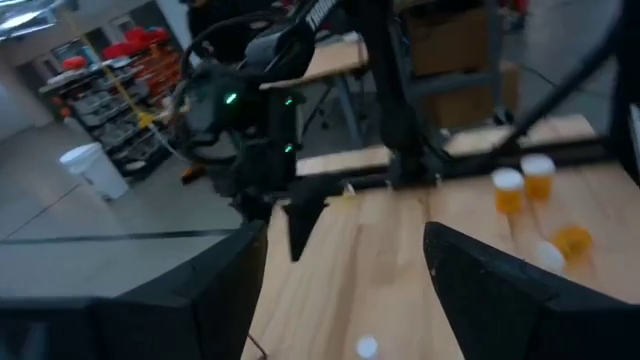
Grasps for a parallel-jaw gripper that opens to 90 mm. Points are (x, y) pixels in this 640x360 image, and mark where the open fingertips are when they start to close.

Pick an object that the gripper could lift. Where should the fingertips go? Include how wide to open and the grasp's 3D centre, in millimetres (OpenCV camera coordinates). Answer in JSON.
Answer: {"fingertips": [[490, 190], [527, 193]], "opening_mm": 58, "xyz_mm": [328, 16, 567]}

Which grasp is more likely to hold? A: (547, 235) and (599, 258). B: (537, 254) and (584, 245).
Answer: A

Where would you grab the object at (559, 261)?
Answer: [[540, 239], [583, 262]]

